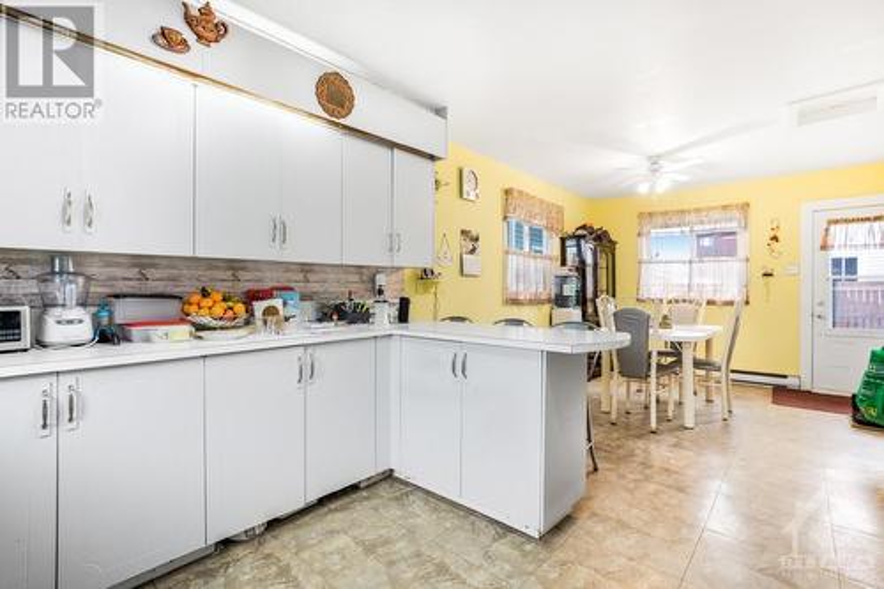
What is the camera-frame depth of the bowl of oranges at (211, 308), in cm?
209.4
